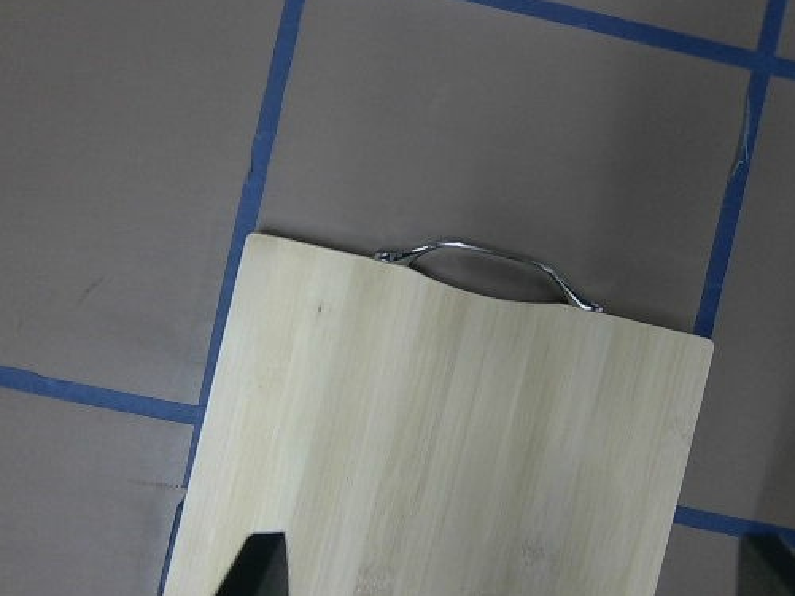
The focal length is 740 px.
**Question:** does the gripper's pointing line pass within 3 centimetres of the bamboo cutting board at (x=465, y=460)
[A] No
[B] Yes
**Answer:** [A]

**Question:** Tell me how much farther the gripper must advance to line up with the bamboo cutting board.
[A] 42 centimetres
[B] 21 centimetres
**Answer:** [B]

